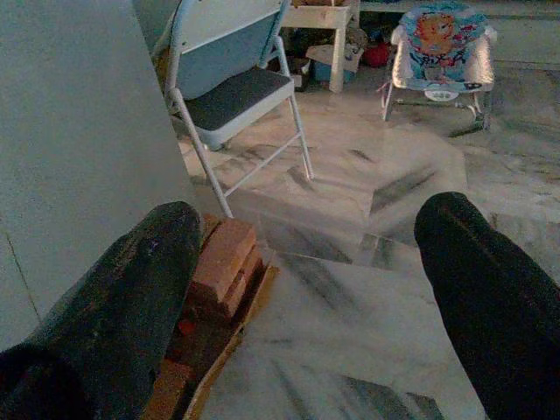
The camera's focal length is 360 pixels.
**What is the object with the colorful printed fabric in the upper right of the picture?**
A baby bouncer seat

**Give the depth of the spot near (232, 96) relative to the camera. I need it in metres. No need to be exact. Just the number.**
0.97

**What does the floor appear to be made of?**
Marble

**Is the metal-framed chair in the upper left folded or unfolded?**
Unfolded

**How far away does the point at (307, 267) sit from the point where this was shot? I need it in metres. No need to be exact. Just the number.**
1.02

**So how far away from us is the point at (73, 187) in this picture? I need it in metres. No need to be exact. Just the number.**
0.45

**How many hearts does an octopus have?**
Three

